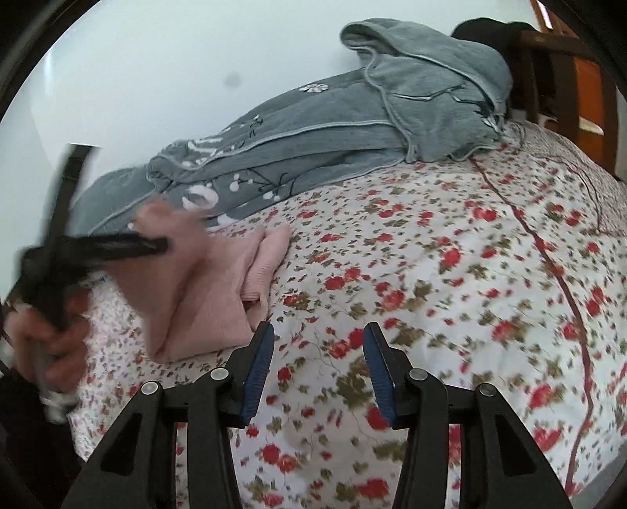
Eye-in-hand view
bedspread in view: yep
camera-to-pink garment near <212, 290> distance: 26.3 centimetres
